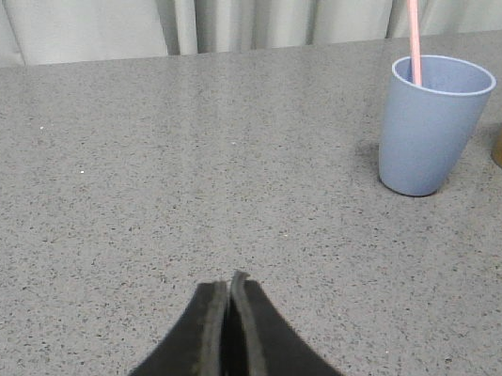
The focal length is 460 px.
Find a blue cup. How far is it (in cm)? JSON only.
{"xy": [430, 119], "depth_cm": 35.6}
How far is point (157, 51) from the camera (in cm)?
66.5
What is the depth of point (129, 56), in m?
0.66
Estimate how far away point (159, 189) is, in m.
0.42
